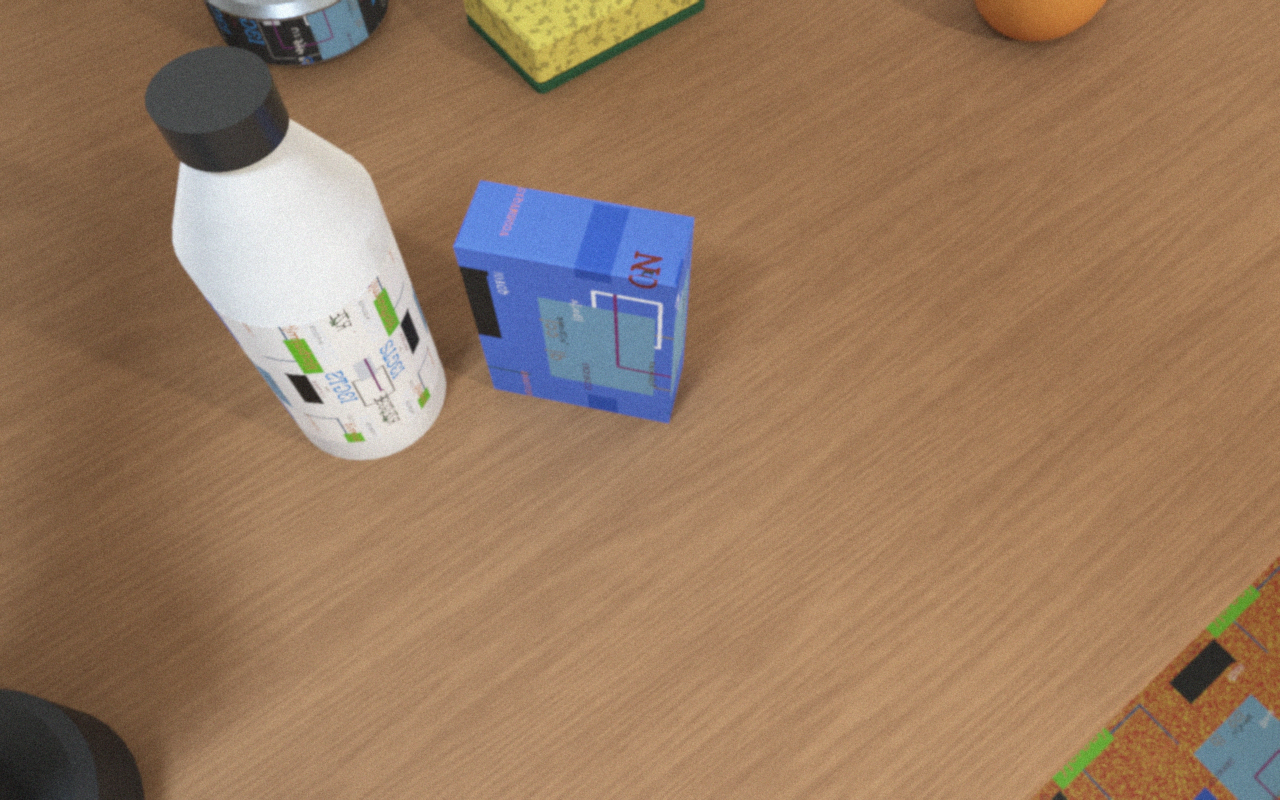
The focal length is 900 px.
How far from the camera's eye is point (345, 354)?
27.8 centimetres

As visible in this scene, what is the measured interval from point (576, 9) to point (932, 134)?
174 millimetres

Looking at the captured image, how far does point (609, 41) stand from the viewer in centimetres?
43.1

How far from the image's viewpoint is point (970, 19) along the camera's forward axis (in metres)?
0.455

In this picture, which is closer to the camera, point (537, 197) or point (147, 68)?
point (537, 197)

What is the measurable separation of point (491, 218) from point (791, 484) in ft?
0.473

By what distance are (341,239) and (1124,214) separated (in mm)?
330

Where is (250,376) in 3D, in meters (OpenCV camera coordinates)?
(-0.153, -0.009, 0.355)

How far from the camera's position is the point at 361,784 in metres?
0.283

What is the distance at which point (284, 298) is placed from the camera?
0.248m

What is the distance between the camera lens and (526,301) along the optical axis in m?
0.292

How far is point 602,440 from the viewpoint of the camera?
0.341 meters

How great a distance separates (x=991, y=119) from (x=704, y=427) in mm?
214

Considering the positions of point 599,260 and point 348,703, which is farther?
point 348,703

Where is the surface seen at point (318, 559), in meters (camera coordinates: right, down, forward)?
(-0.114, 0.056, 0.318)

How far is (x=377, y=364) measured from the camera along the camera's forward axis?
0.957 feet

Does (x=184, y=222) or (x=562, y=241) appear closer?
(x=184, y=222)
